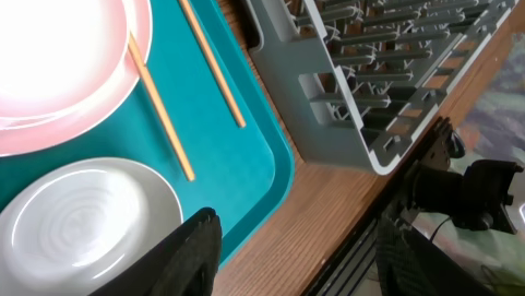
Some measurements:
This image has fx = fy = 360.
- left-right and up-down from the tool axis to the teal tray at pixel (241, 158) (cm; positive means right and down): -6.0, 14.2
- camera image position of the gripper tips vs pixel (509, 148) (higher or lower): lower
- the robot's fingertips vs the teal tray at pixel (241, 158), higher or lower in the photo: lower
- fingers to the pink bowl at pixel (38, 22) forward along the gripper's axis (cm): 17.2
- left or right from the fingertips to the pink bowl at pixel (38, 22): left
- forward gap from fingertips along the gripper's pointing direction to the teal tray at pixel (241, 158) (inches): 9.0
